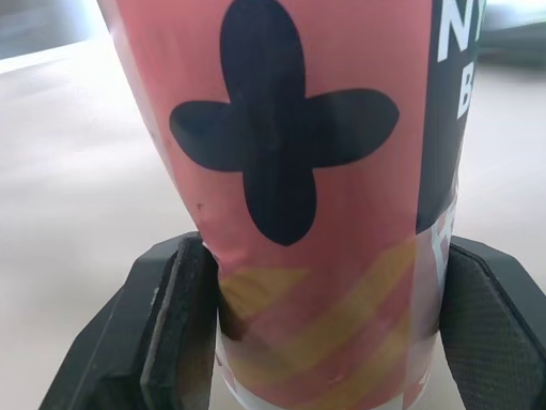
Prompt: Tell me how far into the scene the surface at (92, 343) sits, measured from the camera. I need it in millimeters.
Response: Approx. 61 mm.

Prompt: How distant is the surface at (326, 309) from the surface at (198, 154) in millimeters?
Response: Approx. 33 mm.

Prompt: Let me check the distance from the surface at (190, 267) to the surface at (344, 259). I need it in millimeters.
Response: Approx. 27 mm.

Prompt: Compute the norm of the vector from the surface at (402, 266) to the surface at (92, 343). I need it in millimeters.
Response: Approx. 49 mm.

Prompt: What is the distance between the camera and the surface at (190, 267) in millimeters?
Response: Approx. 73 mm.

